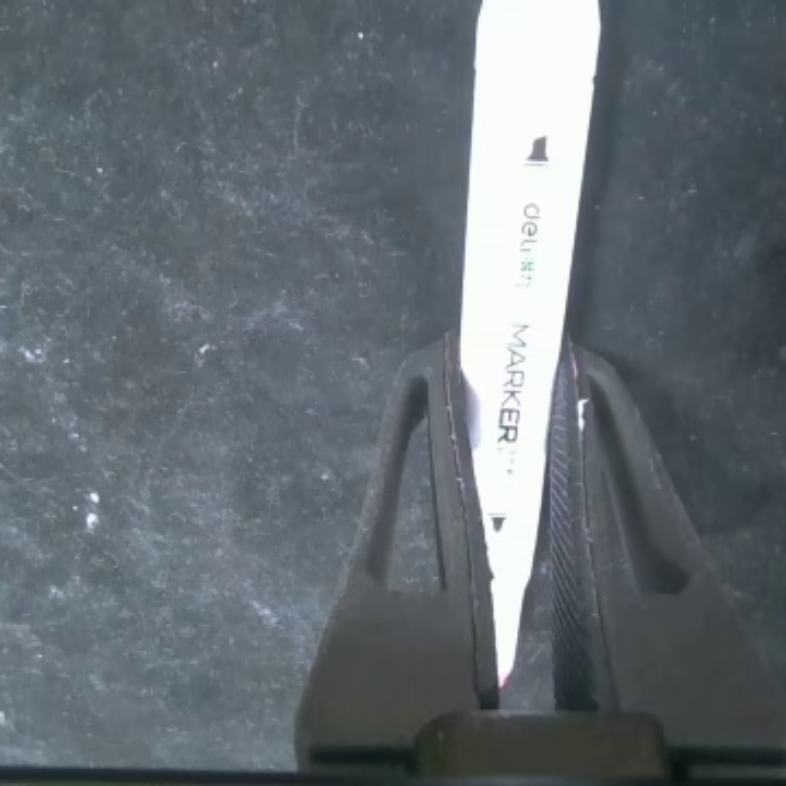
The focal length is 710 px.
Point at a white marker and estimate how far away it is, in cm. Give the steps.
Location: (514, 271)
Edge pixels: (461, 334), (559, 341)
Size in the image = √((559 − 461)² + (341 − 334)²) = 98 px
Actual size ≈ 1.5 cm
Distance = focal length × actual size ÷ size in the image = 710 × 1.5 ÷ 98 = 10.9 cm
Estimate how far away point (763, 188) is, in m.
0.105
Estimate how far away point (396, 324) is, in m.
0.120
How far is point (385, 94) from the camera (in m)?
0.102
